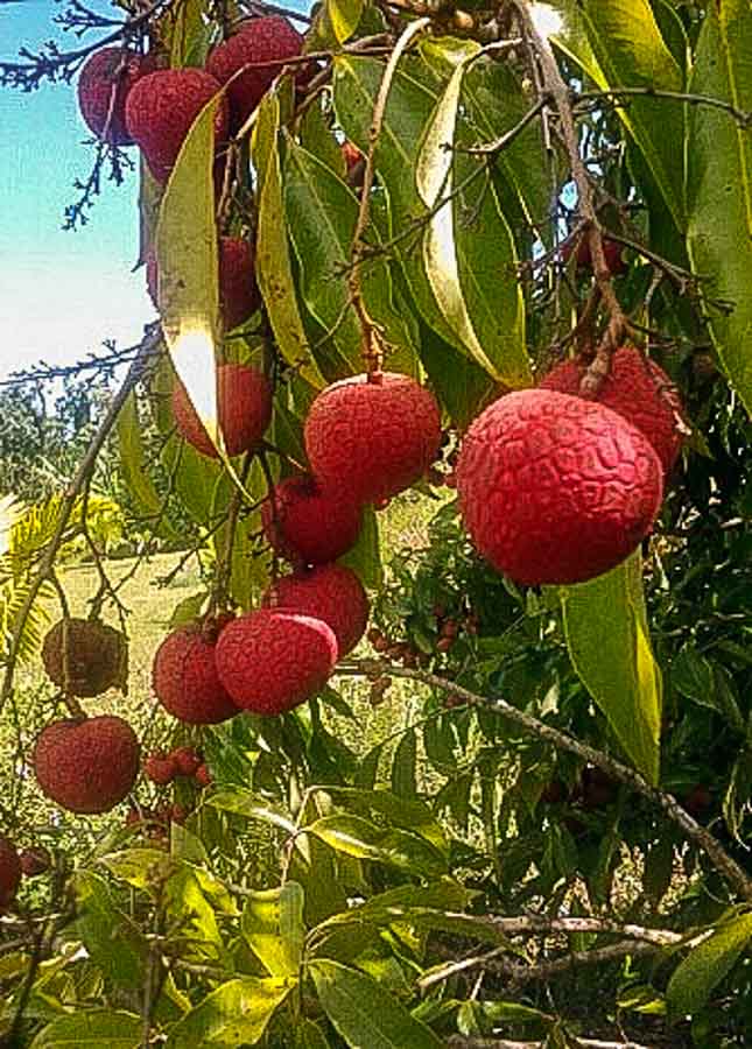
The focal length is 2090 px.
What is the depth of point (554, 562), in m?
0.382
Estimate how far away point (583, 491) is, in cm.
37.7
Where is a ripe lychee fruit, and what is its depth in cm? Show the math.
Pixel: (555, 487)
Opposite edges: (459, 459), (655, 513)
Size in pixels = √((655 − 459)² + (513 − 459)²) = 203 px
True size ≈ 3.7 cm
Depth = focal length × true size ÷ size in pixels = 2090 × 3.7 ÷ 203 = 38.1 cm
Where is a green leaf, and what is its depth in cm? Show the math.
Pixel: (192, 267)
Opposite edges: (199, 113), (217, 445)
Size in pixels = √((217 − 199)² + (445 − 113)²) = 332 px
True size ≈ 7.2 cm
Depth = focal length × true size ÷ size in pixels = 2090 × 7.2 ÷ 332 = 45.3 cm
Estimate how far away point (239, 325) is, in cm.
55.2
